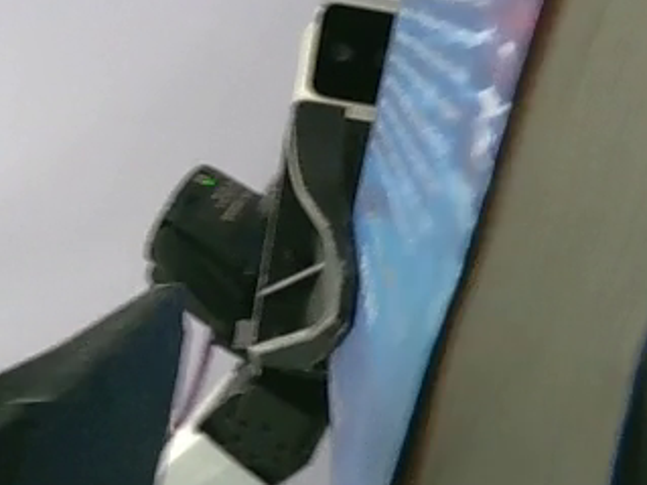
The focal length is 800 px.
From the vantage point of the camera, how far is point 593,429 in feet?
0.336

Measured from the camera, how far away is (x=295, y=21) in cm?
85.7

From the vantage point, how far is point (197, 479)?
18.28 inches

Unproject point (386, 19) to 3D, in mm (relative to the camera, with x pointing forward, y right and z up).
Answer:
(318, 26, 91)

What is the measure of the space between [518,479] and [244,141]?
2.538 ft

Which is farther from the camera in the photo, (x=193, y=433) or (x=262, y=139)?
(x=262, y=139)

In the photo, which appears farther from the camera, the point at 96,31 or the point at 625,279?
the point at 96,31

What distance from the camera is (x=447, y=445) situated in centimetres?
10.4

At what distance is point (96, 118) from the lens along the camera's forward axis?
2.872ft

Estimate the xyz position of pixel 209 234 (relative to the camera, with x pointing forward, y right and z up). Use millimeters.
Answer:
(367, -51, 4)

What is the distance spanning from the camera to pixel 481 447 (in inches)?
4.09

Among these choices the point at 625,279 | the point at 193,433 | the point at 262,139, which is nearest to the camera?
the point at 625,279

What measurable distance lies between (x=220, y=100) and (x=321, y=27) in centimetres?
55.8

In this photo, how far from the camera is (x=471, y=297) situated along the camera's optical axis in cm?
9.8

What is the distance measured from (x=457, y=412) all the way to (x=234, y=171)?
2.511ft

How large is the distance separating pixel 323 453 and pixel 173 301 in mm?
741

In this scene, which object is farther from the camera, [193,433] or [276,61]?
[276,61]

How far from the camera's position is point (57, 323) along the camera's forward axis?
0.879 metres

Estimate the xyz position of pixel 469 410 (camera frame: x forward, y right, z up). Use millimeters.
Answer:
(103, 19, -22)

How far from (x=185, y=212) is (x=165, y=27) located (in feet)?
1.823

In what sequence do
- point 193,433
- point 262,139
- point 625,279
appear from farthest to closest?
point 262,139 > point 193,433 > point 625,279

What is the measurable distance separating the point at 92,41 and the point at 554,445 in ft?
2.814

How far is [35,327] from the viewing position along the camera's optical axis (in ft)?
2.890
